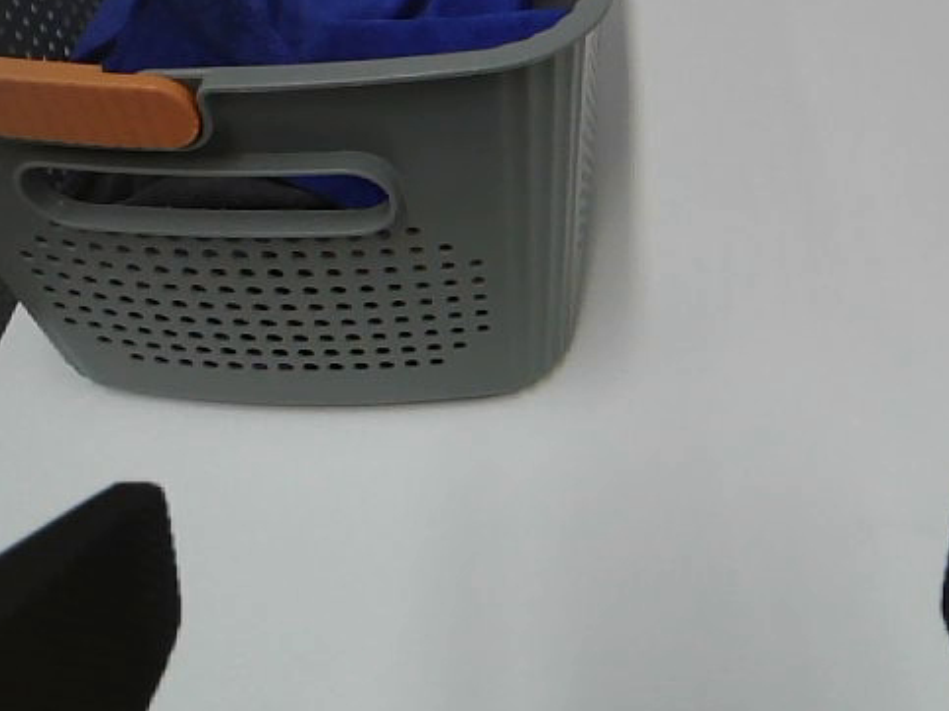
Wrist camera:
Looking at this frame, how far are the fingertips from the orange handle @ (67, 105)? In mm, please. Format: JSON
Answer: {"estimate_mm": 227}
